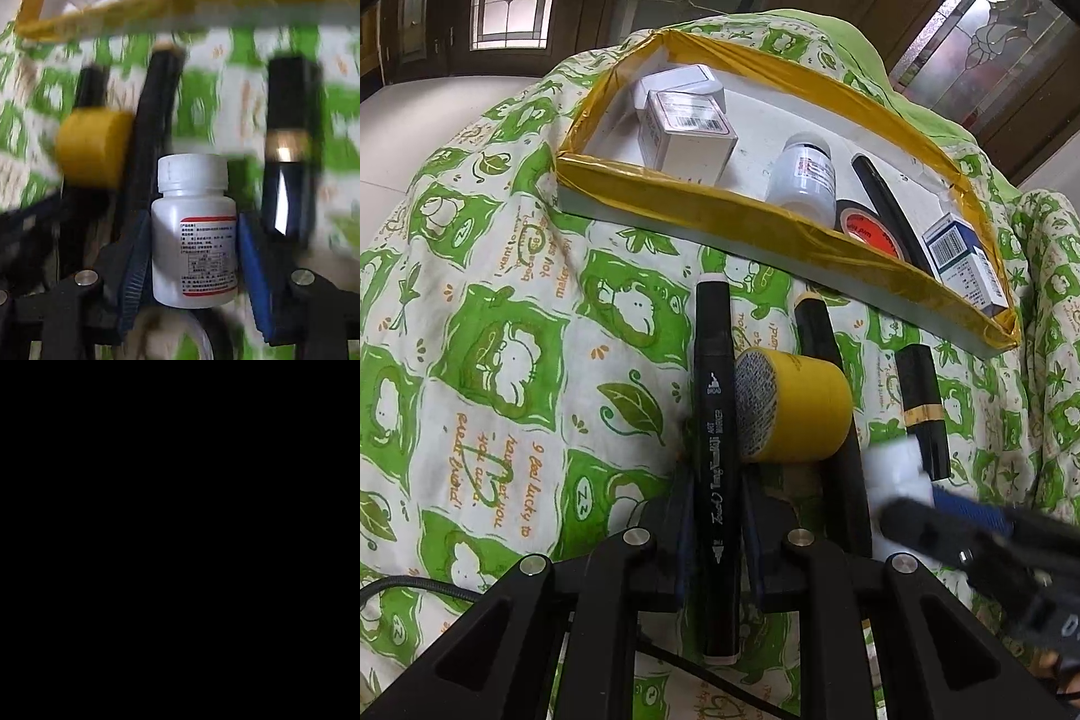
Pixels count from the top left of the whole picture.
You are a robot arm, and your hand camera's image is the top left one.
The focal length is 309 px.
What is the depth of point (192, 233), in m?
0.10
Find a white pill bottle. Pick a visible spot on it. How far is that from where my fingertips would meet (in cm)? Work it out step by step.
Where the fingertips would meet: pixel (197, 223), depth ≈ 12.9 cm
White pill bottle: pixel (195, 232), depth ≈ 10.2 cm
Ahead = object depth − fingertip depth = 10.2 − 12.9 = -2.7 cm
Right of the fingertips ≈ -0.1 cm
Down from the fingertips ≈ -0.4 cm
Distance = √(ahead² + right² + down²) = √((-2.7)² + (-0.1)² + (-0.4)²) = 2.7 cm
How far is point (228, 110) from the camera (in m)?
0.14
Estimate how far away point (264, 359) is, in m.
0.10
